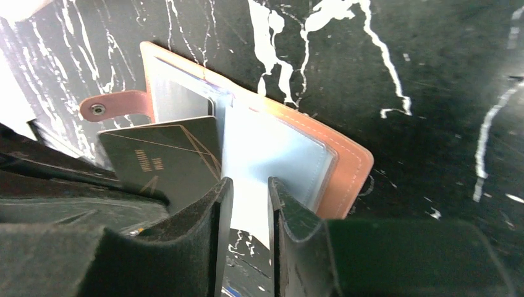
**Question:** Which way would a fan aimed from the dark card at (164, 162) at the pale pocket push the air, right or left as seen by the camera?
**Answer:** right

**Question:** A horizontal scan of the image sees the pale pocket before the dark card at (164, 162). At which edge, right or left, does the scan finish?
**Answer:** left

